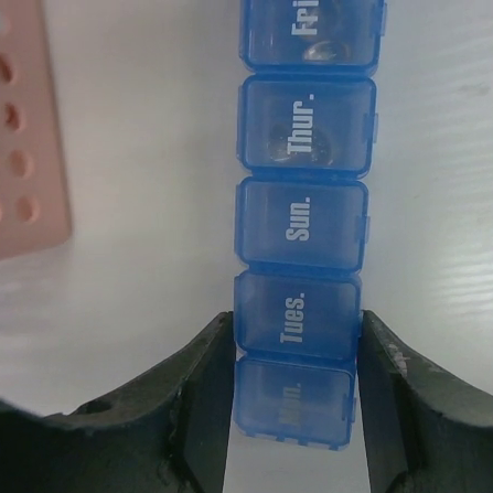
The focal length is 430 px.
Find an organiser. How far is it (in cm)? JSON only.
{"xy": [292, 223], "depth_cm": 12.0}
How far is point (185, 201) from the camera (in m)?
0.15
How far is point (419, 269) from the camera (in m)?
0.14
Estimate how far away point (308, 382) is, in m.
0.13
